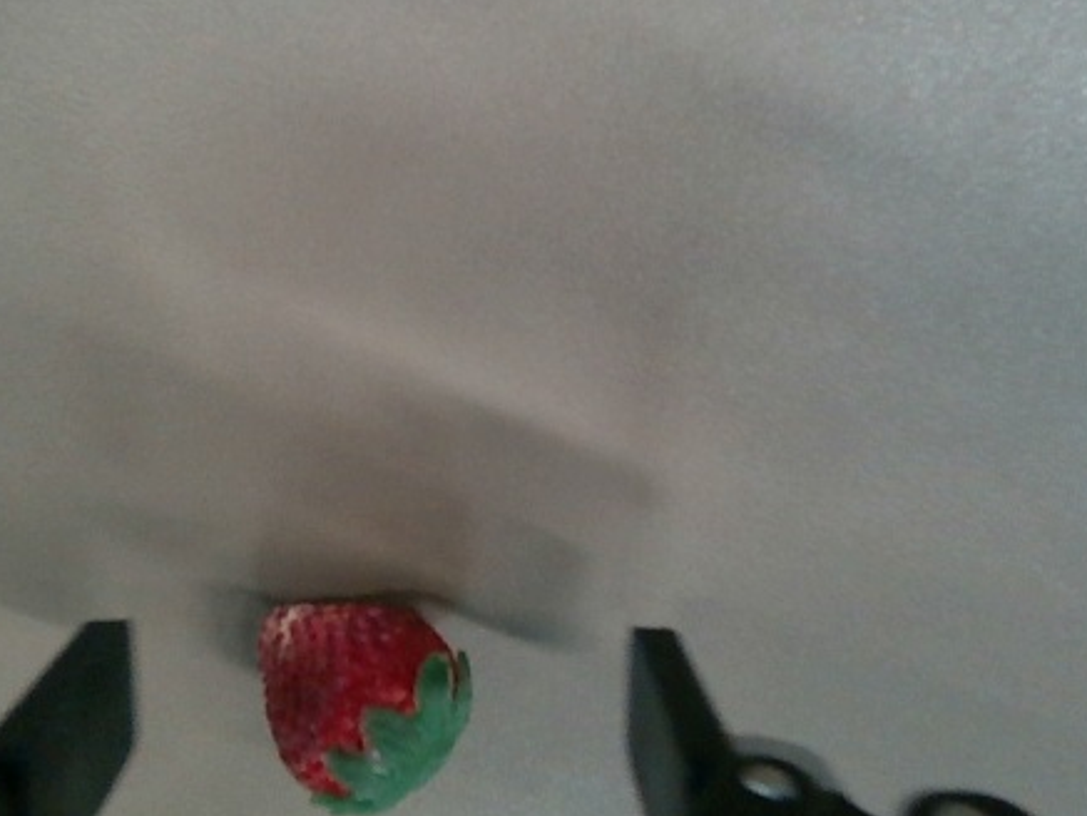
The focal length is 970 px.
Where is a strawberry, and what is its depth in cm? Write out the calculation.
Location: (364, 687)
Opposite edges: (365, 603), (365, 812)
Size in pixels = 812 - 603 = 209 px
Actual size ≈ 3.0 cm
Distance from the camera = focal length × actual size / size in pixels = 970 × 3.0 / 209 = 13.9 cm
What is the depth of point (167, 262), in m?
0.143
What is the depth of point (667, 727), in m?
0.122
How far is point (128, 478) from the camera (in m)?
0.157
